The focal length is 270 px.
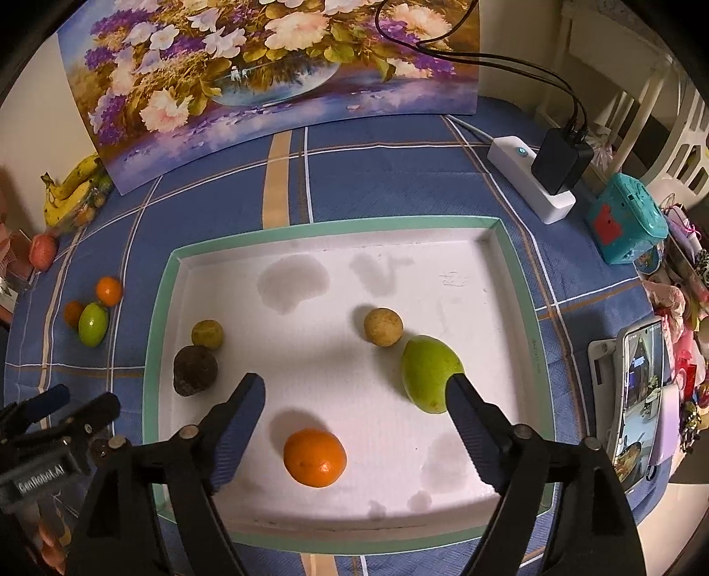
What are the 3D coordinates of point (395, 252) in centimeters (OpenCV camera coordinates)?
(3.5, -4.2, 21.9)

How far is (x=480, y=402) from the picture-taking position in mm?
82

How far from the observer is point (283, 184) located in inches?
9.98

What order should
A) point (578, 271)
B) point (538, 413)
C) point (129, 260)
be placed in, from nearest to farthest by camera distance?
1. point (538, 413)
2. point (578, 271)
3. point (129, 260)

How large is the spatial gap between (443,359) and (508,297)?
0.091m

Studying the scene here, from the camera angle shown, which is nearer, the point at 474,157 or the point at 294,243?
the point at 294,243

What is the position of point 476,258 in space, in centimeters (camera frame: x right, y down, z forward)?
(10.5, -3.8, 21.2)

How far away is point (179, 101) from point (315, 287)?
1.075ft

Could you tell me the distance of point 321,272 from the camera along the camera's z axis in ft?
0.710

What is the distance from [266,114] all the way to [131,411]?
0.379 meters

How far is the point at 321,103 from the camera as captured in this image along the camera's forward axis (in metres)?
0.283

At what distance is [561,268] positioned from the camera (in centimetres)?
20.2

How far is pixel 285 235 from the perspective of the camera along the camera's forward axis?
208mm

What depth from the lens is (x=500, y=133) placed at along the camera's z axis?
29.0cm

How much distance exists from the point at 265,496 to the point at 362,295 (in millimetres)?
170

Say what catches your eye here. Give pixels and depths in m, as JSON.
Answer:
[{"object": "green mango", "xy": [428, 377], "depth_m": 0.148}, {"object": "dark brown lumpy fruit", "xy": [195, 370], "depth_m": 0.161}, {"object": "small tan round fruit", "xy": [383, 327], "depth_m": 0.174}, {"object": "orange", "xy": [315, 457], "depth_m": 0.136}, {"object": "small yellow-green round fruit", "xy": [207, 335], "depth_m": 0.182}, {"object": "white tray", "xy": [164, 319], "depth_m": 0.193}]

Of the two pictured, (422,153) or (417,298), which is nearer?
(417,298)

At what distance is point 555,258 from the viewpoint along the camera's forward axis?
0.673 feet
